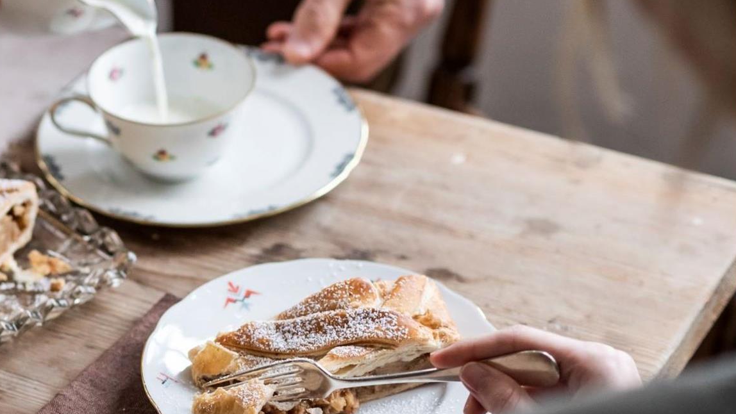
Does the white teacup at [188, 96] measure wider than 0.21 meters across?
no
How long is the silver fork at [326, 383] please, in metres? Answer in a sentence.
The longest side of the silver fork at [326, 383] is approximately 0.171 meters.
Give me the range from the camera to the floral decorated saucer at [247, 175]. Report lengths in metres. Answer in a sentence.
In this image, the depth of the floral decorated saucer at [247, 175] is roughly 0.972 meters.
